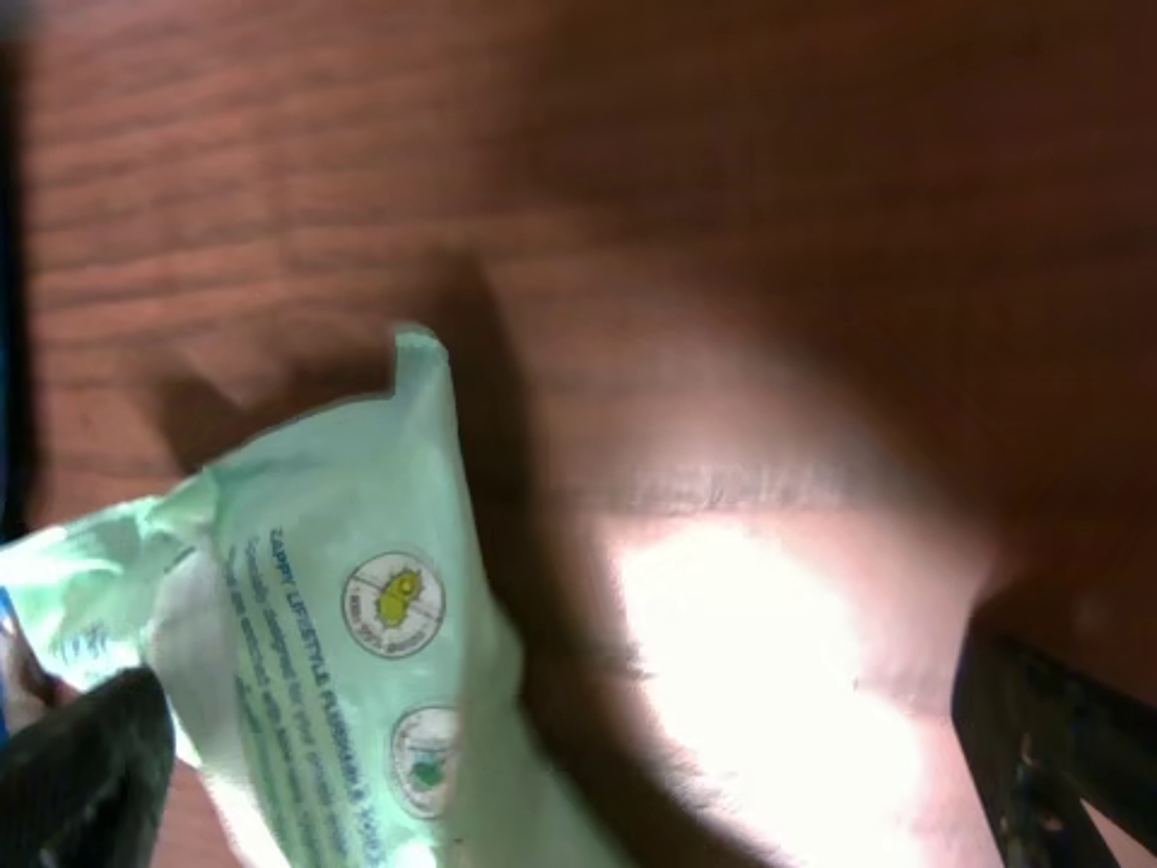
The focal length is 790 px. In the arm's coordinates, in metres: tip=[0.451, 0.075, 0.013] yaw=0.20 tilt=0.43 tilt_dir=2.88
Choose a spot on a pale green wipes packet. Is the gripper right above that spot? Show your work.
Pale green wipes packet: at (278, 582)
Where the gripper would land: (601, 632)
Offset right in the picture ≈ -0.030 m
Offset up in the picture ≈ 0.016 m
Picture right, in the arm's axes = (cos(yaw), sin(yaw)) = (cos(0.20), sin(0.20)) = (0.980, 0.199)
Picture up, in the arm's axes = (-sin(yaw), cos(yaw)) = (-0.199, 0.980)
Move = offset right × picture right + offset up × picture up = -0.030 × (0.980, 0.199) + 0.016 × (-0.199, 0.980) = (-0.033, 0.010) m
Target = tip + move = (0.451, 0.075) + (-0.033, 0.010) = (0.418, 0.085) m
Length of the move = √((-0.033)² + 0.010²) = 0.034 m
Lined up (within 0.02 m)? 0.034 ≥ 0.02, so no
